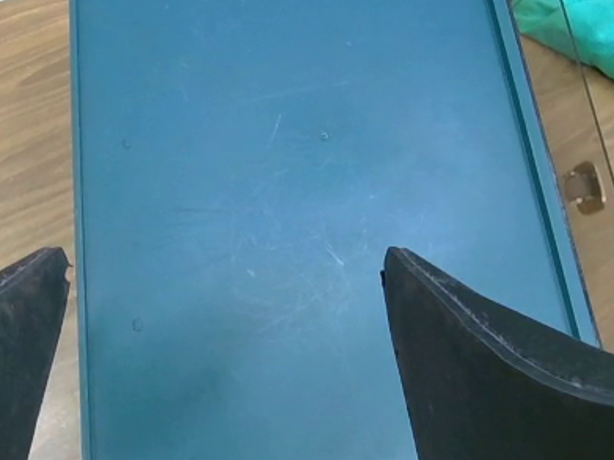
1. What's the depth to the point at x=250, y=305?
The camera is 10.4 in from the point at x=250, y=305.
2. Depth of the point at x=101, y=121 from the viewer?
The depth is 10.5 in.
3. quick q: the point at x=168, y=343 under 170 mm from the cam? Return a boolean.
false
